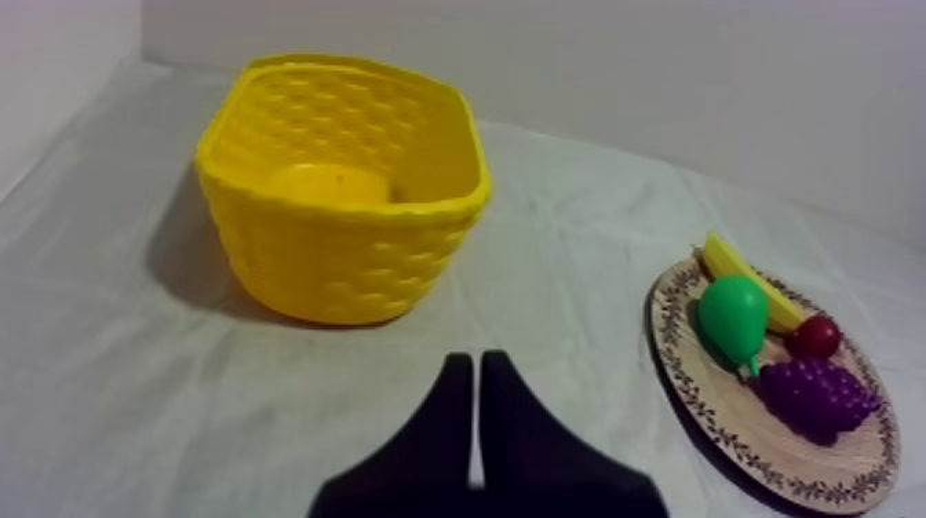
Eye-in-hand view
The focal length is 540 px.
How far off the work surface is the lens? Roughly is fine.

It's 280 millimetres up.

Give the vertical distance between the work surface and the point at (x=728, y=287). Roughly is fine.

It's 49 millimetres up.

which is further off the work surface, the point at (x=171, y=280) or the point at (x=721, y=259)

The point at (x=721, y=259) is higher.

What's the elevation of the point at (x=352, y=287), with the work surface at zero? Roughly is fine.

Its height is 47 millimetres.

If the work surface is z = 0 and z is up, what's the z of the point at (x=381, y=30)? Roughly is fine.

It's 87 millimetres up.

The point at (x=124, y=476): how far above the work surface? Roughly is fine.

Its height is 0 millimetres.

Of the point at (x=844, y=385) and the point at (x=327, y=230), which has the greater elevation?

The point at (x=327, y=230) is higher.

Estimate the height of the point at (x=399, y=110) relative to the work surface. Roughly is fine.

It's 72 millimetres up.

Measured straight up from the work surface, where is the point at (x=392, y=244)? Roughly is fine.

Its height is 88 millimetres.

